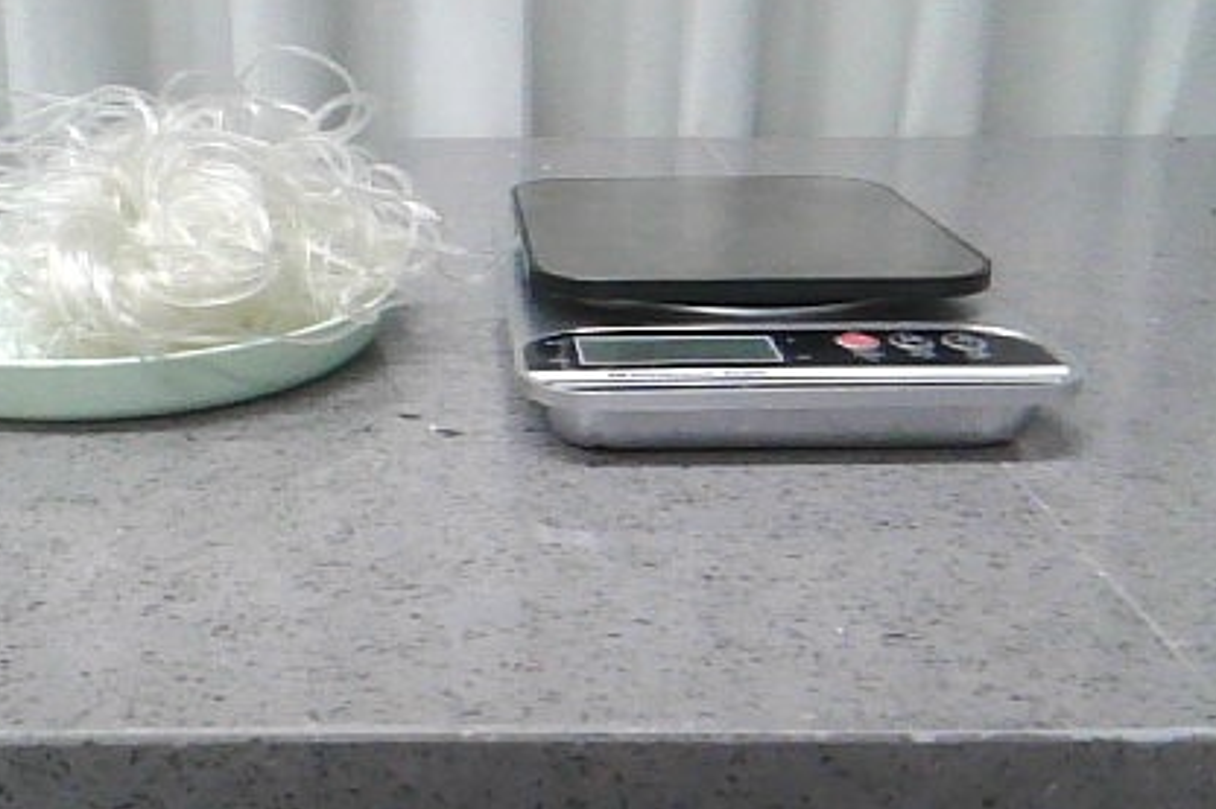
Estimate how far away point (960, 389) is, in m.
0.368
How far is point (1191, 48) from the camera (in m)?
0.825
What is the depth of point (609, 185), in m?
0.924
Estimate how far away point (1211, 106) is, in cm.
84.1
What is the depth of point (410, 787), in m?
0.261
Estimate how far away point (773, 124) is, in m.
0.893
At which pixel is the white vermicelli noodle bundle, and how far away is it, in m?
(244, 202), 0.396 m
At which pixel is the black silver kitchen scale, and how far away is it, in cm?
(656, 313), 42.2 cm
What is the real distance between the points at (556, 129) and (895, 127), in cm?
20.7
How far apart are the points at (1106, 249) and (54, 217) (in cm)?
70.4
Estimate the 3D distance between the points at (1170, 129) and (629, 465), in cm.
63.5
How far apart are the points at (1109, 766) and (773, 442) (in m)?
0.135
